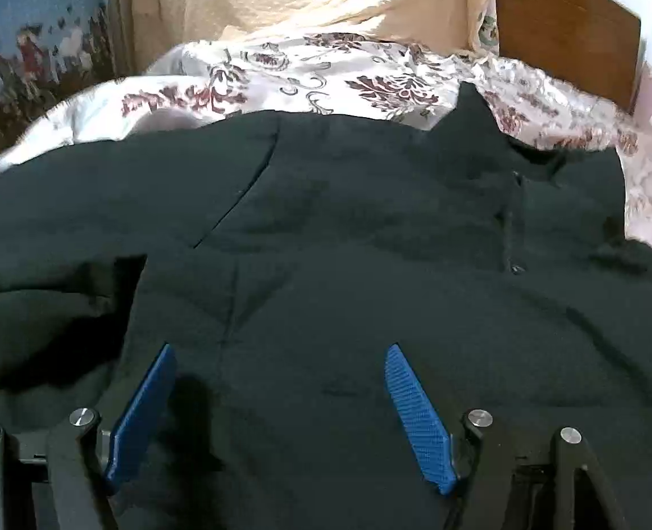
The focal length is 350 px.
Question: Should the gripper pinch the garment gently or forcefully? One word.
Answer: Gently

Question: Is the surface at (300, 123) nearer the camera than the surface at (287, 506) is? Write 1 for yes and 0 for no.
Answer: 0

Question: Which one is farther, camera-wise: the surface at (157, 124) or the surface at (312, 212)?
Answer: The surface at (157, 124) is more distant.

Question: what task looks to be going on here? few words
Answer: Handling or folding a garment

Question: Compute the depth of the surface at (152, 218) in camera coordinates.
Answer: The depth is 18.0 cm.

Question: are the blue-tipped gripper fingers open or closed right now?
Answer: Open, holding nothing

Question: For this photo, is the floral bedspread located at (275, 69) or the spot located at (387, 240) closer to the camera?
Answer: The spot located at (387, 240), I think.

